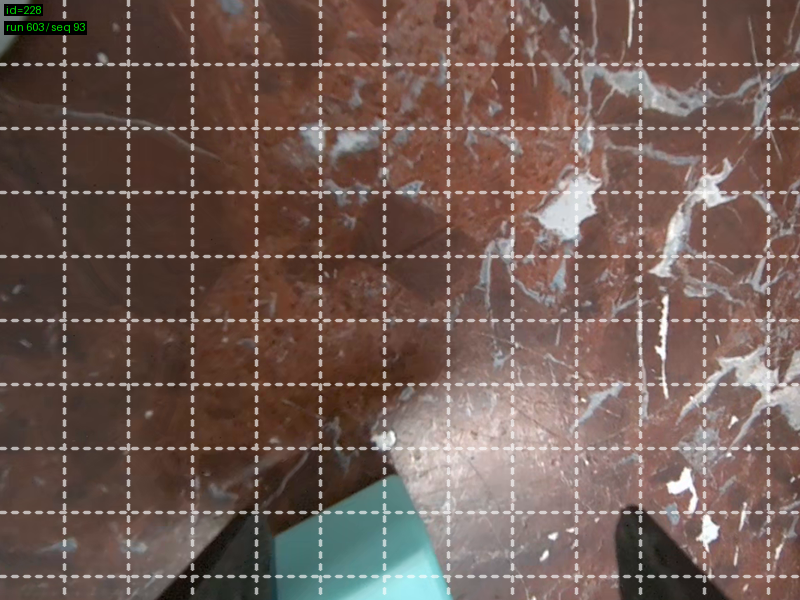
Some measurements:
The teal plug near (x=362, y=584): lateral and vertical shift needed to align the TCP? 1.6 cm left, then 0.8 cm down
